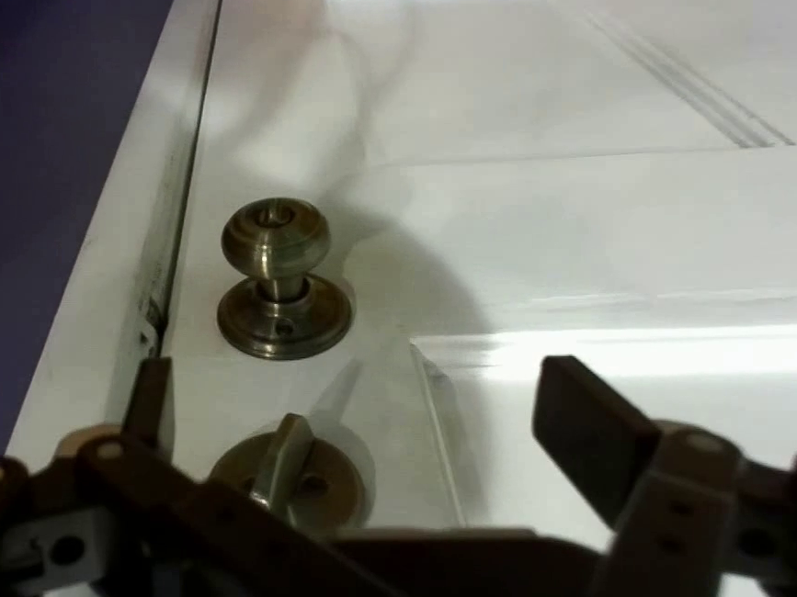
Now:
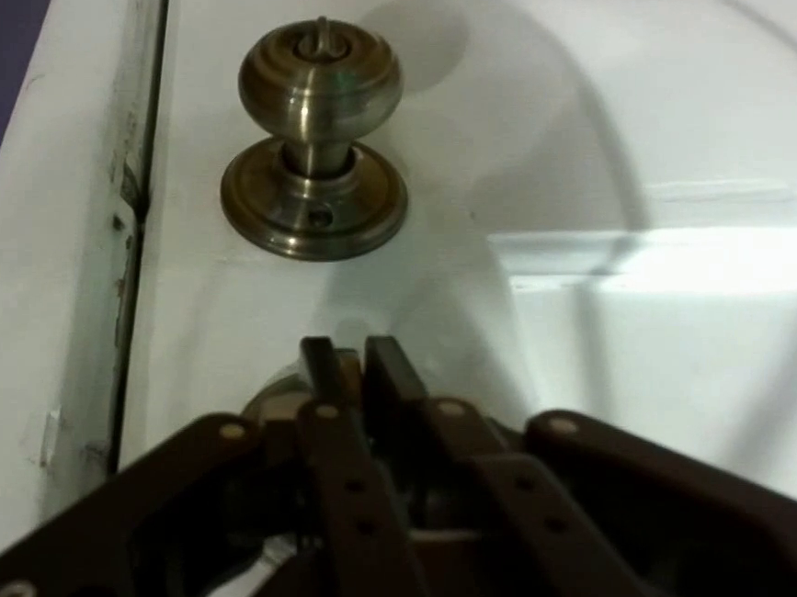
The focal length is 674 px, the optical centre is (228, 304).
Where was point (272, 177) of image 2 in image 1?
[251, 304]
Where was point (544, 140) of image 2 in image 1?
[459, 270]
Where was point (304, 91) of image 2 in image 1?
[263, 246]
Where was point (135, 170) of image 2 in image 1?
[158, 301]
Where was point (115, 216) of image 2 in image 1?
[141, 334]
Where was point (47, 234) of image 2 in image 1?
[94, 347]
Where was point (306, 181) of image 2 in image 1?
[275, 305]
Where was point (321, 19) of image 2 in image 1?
[271, 199]
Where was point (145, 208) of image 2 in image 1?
[164, 327]
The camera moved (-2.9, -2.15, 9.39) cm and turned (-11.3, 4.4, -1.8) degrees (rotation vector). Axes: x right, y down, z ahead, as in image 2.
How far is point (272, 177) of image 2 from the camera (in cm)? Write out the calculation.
In image 1: (251, 304)
Lens distortion: small
With the camera's turn undone = (251, 304) rotated by (11.3, -4.4, 1.8) degrees = (201, 169)
Shift in x = 201 - 272 = -71 px
Pixels from centre = 201 - 228 = -27 px
Depth = (focal length * move right - pixels from centre * move ahead) / shift = (674 * (-2.9) - (-27) * 9.39) / (-71) = (-1954.6 - (-253.53)) / (-71) = -1701.07 / (-71) = 24.0 cm
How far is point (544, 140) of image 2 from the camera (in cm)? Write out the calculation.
In image 1: (459, 270)
Lens distortion: small
With the camera's turn undone = (459, 270) rotated by (11.3, -4.4, 1.8) degrees = (411, 143)
Shift in x = 411 - 544 = -133 px
Pixels from centre = 411 - 228 = 183 px
Depth = (focal length * move right - pixels from centre * move ahead) / shift = (674 * (-2.9) - 183 * 9.39) / (-133) = (-1954.6 - 1718.37) / (-133) = -3672.97 / (-133) = 27.6 cm
